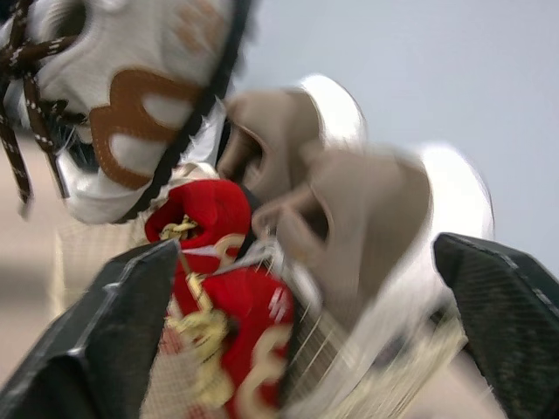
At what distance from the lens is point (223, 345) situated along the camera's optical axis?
7.72 inches

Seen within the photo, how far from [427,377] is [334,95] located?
0.219 meters

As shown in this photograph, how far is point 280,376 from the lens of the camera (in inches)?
7.95

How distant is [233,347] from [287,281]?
0.053 meters

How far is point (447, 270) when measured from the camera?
3.77 inches

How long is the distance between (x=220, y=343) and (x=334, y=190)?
109 mm

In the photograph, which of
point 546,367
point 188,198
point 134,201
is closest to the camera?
point 546,367

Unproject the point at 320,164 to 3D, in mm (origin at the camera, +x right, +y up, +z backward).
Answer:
(24, 27, -194)

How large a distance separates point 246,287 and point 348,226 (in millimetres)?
70

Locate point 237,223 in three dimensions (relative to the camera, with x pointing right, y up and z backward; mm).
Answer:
(-30, -9, -254)

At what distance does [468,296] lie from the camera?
3.35 inches

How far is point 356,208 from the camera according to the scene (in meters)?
0.190

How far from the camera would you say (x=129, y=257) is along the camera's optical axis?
0.078 m

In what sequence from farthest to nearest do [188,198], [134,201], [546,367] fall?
[188,198] > [134,201] > [546,367]

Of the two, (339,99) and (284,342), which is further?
(339,99)

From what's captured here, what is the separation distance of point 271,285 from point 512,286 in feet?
0.503

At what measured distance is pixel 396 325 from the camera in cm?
19.8

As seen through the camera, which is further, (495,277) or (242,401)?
(242,401)

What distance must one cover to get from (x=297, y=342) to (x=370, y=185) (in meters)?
0.106

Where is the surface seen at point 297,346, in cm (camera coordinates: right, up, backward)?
(1.2, -8.3, -21.1)

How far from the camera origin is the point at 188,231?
0.252 meters

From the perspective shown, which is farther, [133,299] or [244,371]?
[244,371]

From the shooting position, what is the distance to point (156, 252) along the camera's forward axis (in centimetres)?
8.5
